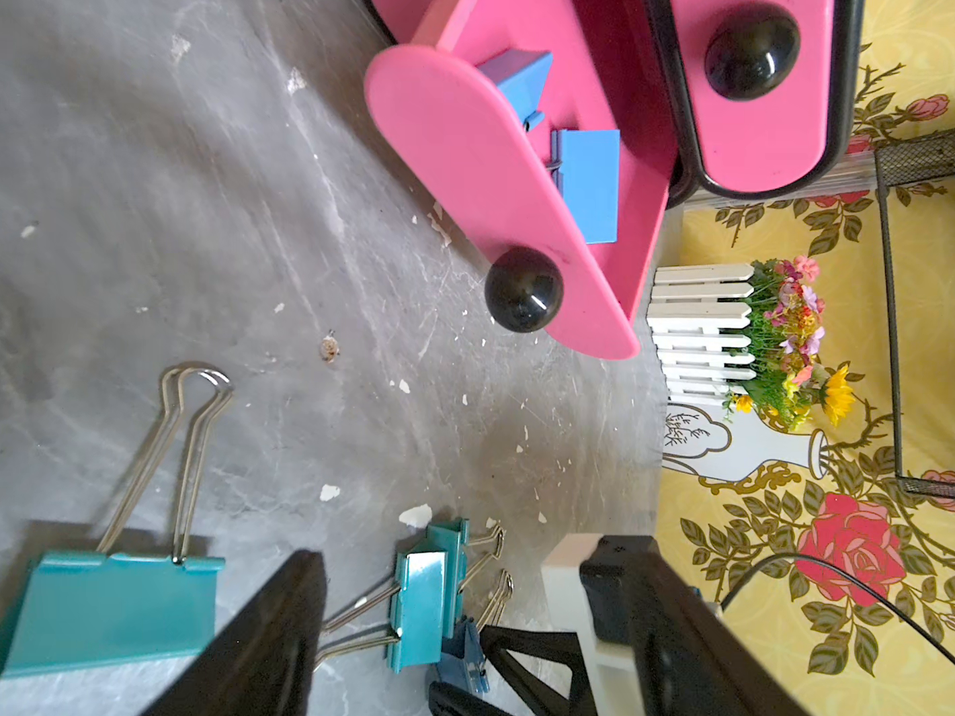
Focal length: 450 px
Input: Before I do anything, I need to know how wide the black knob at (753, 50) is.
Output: 1.2 inches.
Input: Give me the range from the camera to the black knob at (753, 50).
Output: 6.4 inches.
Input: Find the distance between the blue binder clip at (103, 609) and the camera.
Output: 4.8 inches.
